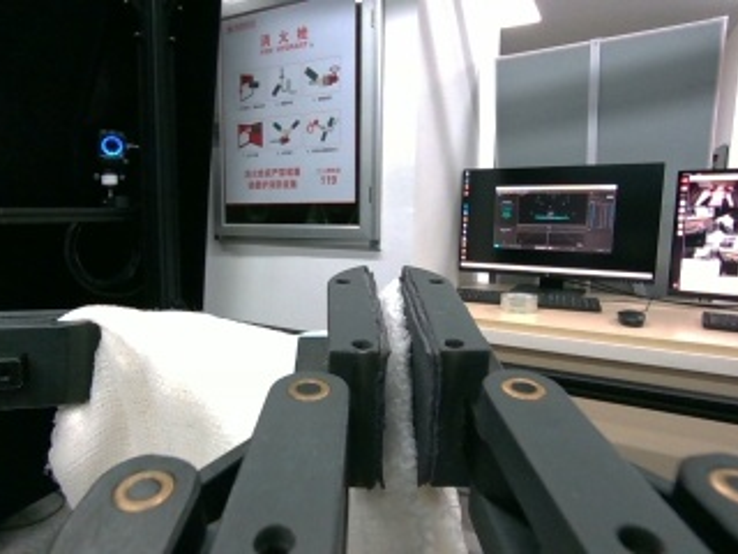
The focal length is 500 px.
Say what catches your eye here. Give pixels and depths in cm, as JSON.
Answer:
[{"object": "towel", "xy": [187, 370], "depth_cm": 12.7}]

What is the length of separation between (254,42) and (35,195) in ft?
2.632

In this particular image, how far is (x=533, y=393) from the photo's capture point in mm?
71

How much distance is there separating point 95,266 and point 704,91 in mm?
1939

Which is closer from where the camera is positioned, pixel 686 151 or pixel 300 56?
pixel 300 56

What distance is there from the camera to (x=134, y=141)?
1.449 m

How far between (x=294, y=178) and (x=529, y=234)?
79.9cm

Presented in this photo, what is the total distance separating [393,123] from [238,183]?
0.580 m

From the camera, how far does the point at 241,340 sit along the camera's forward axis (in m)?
0.133

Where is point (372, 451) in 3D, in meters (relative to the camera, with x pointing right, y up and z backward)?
(0.000, -0.028, -0.080)

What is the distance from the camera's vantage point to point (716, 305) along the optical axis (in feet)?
4.979

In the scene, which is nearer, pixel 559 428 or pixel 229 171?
pixel 559 428

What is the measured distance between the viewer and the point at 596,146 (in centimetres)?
177.1

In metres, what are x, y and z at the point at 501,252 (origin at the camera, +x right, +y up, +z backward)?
(0.455, 0.084, -1.758)

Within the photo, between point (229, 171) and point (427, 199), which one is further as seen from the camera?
point (229, 171)

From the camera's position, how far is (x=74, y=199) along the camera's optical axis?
1.380m

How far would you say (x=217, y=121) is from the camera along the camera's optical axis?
5.519 feet

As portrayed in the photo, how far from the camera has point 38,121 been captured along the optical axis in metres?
1.273
